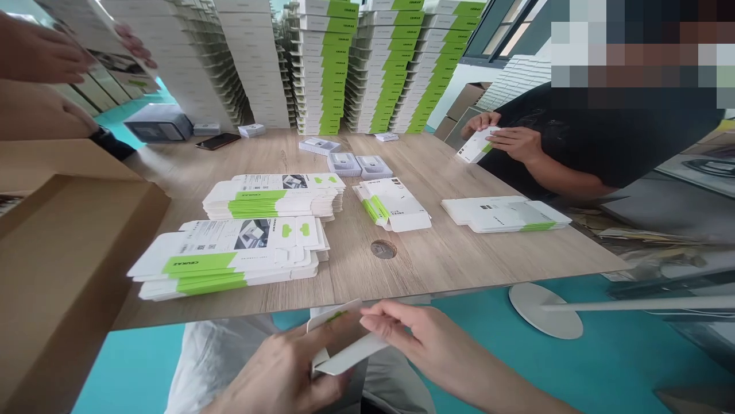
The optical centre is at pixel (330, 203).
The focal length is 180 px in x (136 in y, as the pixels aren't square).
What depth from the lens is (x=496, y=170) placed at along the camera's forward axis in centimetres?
91.0

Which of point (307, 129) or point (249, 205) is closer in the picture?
point (249, 205)

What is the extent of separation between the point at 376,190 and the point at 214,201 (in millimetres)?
325

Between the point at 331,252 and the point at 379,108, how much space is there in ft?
2.559

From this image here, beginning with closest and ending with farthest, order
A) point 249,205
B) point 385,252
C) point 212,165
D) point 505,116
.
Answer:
point 249,205, point 385,252, point 212,165, point 505,116

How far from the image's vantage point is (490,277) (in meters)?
0.331

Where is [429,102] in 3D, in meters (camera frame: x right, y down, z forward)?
(0.410, -0.559, 0.739)

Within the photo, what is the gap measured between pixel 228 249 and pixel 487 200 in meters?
0.608

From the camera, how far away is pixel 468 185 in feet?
1.812

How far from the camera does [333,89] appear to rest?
0.632 m

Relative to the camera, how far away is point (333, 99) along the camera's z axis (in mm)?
658

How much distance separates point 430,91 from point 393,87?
0.508 ft

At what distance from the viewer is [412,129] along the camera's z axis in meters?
0.843

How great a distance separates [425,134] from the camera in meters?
0.851

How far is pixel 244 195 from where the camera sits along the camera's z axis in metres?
0.318

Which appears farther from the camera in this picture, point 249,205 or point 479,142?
point 479,142

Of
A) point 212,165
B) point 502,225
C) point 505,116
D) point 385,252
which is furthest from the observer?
point 505,116

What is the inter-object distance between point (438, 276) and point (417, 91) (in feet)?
2.800

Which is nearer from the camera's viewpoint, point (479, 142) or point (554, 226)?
point (554, 226)

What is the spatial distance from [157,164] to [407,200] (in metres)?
0.738

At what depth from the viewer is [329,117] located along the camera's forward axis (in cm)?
72.3

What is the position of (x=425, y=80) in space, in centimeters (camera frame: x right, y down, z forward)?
(35.3, -60.9, 66.2)

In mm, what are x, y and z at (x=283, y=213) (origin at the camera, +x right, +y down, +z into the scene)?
(-90, 23, 340)
